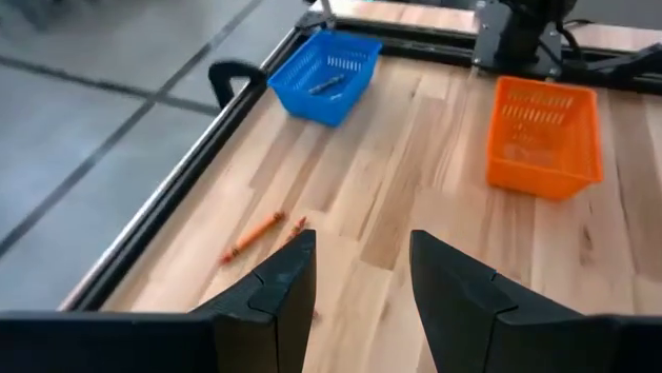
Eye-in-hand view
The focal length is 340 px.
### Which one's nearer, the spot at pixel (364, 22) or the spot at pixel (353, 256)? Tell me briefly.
It's the spot at pixel (353, 256).

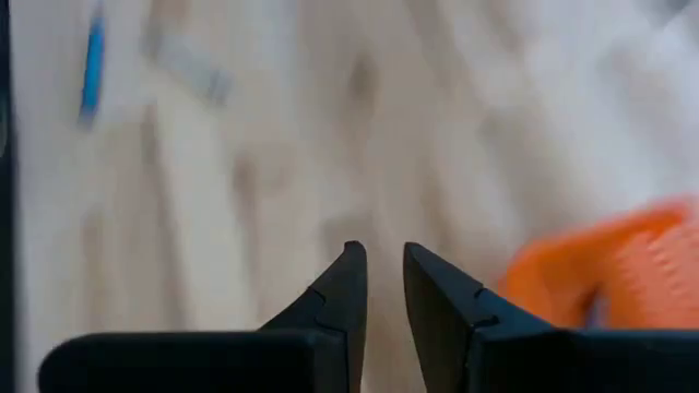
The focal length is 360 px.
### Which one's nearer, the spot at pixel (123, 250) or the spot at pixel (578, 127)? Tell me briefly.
It's the spot at pixel (123, 250).

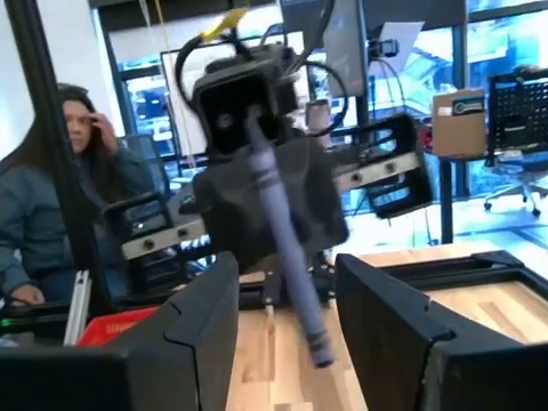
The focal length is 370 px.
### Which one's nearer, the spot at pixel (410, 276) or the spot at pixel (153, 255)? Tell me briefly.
It's the spot at pixel (153, 255).

